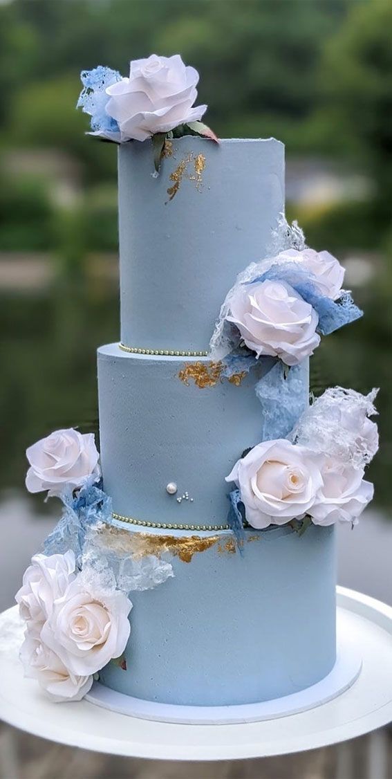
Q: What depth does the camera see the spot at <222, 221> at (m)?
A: That's 1.25 m.
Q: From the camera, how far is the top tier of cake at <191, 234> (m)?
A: It's 1.25 m away.
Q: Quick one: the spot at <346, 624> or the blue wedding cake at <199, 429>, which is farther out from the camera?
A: The spot at <346, 624> is the more distant one.
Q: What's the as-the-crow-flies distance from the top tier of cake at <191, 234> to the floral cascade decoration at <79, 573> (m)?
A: I get 0.33 m.
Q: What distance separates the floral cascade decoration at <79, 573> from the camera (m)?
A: Around 1.29 m.
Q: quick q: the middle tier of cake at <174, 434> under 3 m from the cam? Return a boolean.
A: true
